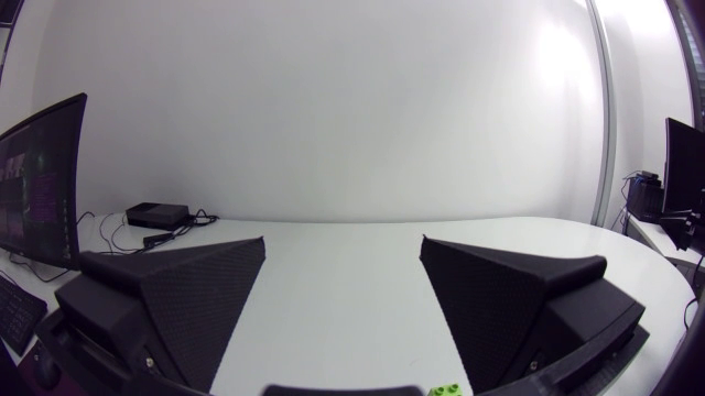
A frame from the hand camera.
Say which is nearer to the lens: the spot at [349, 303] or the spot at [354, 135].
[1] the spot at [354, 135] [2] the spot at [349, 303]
2
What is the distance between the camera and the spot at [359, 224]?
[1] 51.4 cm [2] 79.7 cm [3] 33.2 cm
2
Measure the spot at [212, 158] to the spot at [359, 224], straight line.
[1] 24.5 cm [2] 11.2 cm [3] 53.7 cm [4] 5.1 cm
3
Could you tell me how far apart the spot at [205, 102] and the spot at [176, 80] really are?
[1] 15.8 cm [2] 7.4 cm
1
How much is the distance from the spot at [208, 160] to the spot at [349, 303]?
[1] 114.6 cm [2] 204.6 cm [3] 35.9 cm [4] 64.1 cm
4
